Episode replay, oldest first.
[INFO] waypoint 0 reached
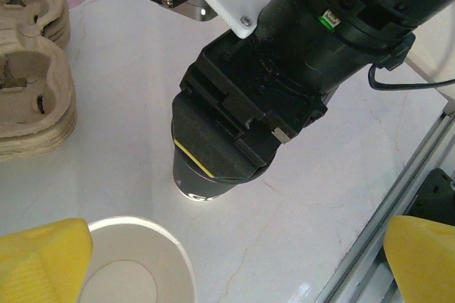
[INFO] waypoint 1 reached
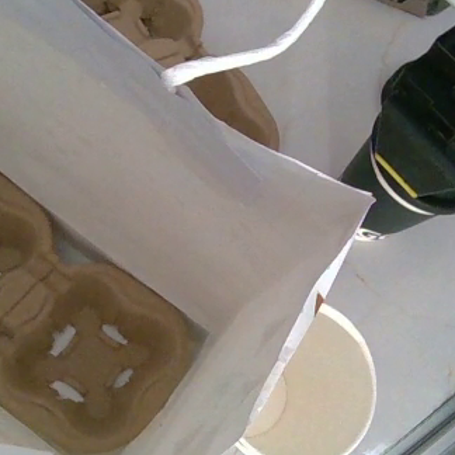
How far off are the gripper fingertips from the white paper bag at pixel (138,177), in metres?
Approx. 0.169 metres
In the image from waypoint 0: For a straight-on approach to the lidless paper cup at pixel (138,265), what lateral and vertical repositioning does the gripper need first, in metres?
Left 0.084 metres, then down 0.150 metres
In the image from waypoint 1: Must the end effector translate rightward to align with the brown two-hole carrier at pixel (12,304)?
Nope
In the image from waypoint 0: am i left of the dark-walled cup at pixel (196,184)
Nope
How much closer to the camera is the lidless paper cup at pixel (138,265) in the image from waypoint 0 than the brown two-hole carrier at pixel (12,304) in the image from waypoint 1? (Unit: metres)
0.081 metres
